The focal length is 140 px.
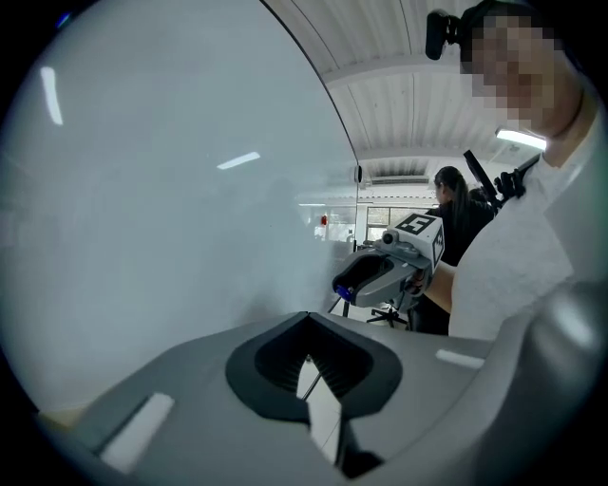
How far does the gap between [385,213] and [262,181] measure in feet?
17.553

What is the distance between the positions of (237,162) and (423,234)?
27.3 cm

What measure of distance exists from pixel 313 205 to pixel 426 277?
0.967ft

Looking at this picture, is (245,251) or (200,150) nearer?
(200,150)

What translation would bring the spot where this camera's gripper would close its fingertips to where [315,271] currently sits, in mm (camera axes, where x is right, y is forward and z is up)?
(22, 309, -32)

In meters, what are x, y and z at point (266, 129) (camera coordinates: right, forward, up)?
(-0.065, 0.198, 0.188)

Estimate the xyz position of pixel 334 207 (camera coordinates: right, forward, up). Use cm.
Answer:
(11.1, 53.3, 13.4)

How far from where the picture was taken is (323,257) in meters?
0.469

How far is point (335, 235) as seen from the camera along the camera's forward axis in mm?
571

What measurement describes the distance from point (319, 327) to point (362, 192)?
4.746 m

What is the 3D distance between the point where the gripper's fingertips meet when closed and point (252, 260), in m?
0.133

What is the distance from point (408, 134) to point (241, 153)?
296.6 cm

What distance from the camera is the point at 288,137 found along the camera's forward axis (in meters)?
0.250

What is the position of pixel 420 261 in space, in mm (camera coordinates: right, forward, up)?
(158, 166, -27)

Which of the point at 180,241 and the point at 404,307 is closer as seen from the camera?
the point at 180,241

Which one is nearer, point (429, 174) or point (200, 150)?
point (200, 150)

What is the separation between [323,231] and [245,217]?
0.972ft

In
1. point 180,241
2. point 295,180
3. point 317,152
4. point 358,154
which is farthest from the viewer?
point 358,154

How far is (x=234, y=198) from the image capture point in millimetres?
170

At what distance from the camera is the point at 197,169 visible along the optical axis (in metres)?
0.122

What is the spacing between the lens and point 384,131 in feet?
6.149

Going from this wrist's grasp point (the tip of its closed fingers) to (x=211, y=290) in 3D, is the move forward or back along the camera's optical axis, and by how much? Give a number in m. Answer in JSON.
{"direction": "forward", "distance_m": 0.040}

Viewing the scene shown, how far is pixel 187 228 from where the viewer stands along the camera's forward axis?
0.123 m

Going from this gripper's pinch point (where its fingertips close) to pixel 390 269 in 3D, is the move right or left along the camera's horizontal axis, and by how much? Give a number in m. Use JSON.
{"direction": "right", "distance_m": 0.106}

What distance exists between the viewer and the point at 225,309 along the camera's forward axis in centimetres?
16.7

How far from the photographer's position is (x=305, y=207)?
0.335 metres

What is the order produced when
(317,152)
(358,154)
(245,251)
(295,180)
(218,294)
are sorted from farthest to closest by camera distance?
1. (358,154)
2. (317,152)
3. (295,180)
4. (245,251)
5. (218,294)
